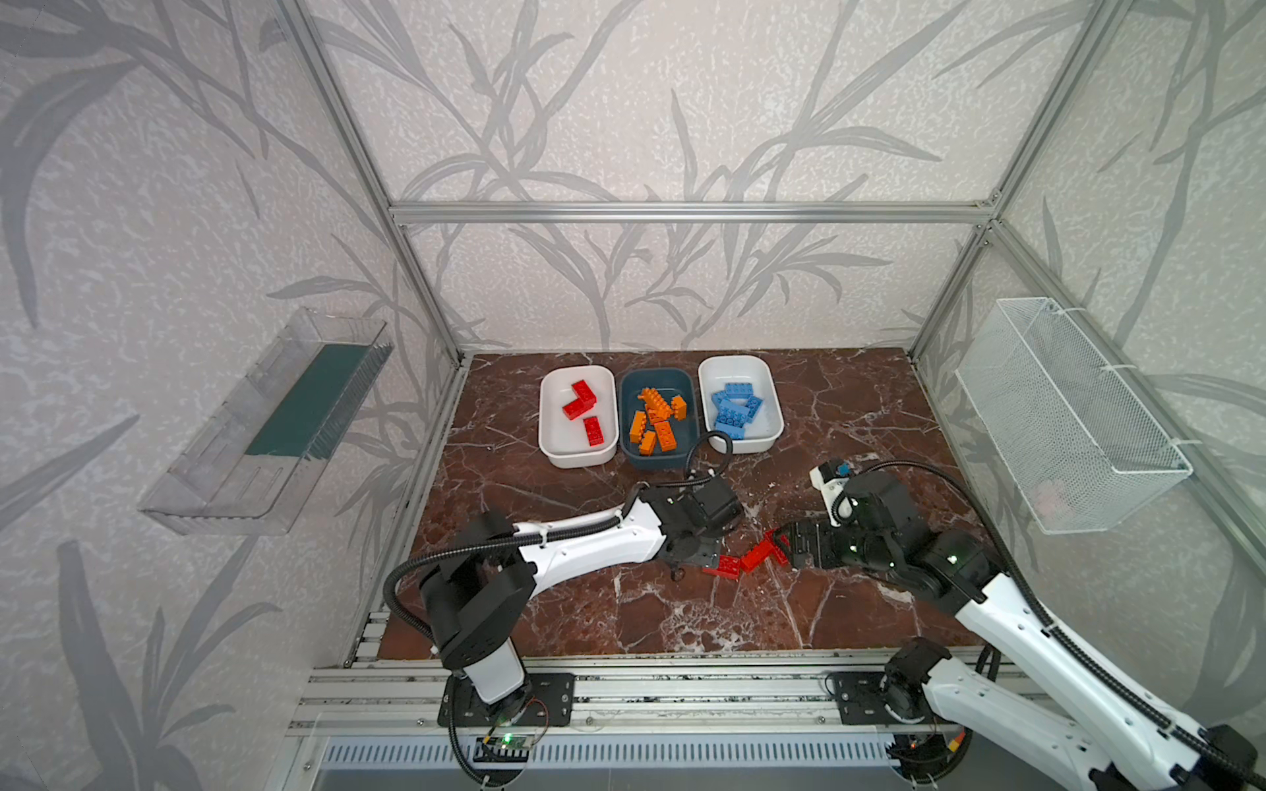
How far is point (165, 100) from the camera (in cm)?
55.6
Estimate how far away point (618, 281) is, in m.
1.112
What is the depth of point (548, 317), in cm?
118.6
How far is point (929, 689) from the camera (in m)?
0.621
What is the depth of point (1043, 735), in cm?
51.4
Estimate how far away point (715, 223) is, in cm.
100.7
